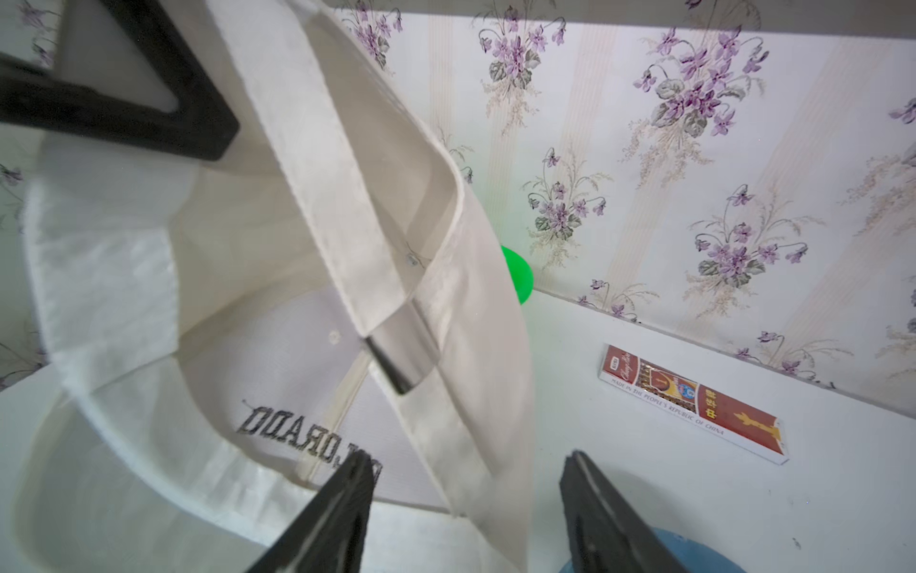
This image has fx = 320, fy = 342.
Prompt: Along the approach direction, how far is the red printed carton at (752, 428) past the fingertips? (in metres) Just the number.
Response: 0.19

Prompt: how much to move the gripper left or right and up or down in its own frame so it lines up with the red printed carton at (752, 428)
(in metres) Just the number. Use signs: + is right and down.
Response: (+0.32, +0.20)

